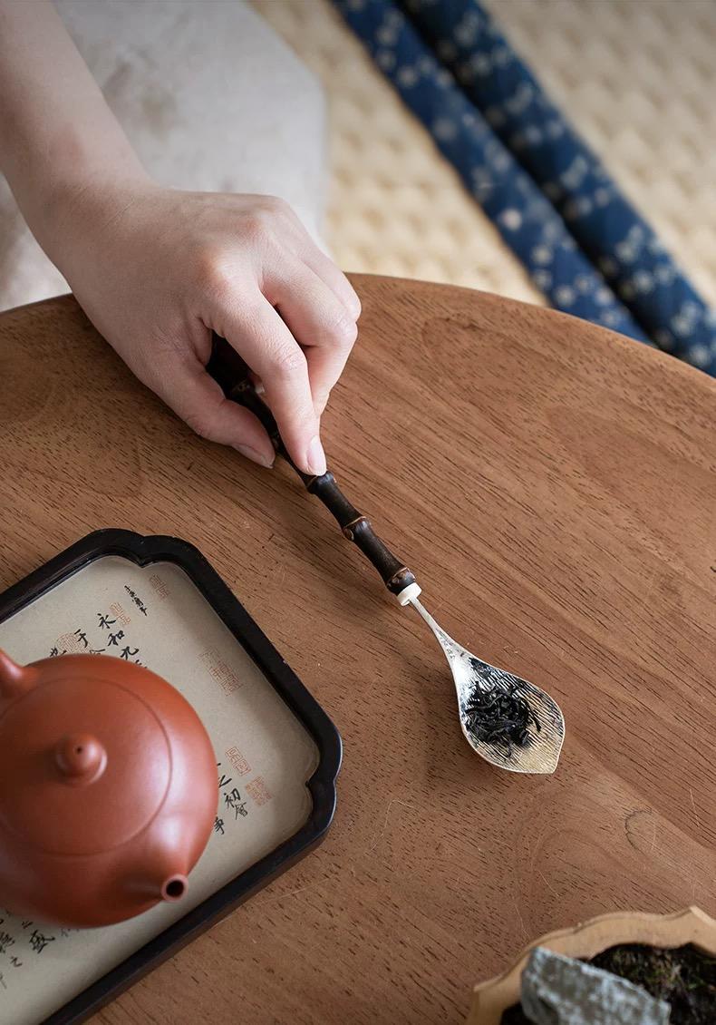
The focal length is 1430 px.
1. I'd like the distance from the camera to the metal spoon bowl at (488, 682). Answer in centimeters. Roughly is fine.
Looks like 46 cm.
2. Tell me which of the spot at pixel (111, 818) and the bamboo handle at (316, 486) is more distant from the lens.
The farther one is the bamboo handle at (316, 486).
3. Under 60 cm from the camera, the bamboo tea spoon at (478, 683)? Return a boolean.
true
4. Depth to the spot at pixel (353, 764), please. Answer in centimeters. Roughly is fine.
Around 45 cm.
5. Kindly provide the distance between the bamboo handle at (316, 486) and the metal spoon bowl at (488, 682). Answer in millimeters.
87 mm
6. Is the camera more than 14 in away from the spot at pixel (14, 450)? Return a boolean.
true
